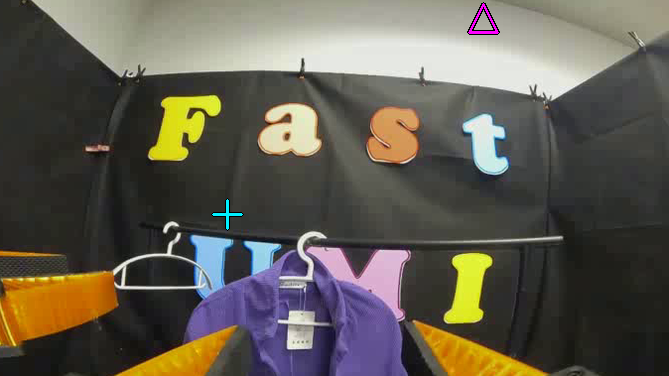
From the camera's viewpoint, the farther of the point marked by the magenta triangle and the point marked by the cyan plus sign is the point marked by the magenta triangle.
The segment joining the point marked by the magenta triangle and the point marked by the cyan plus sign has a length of 85.9 in.
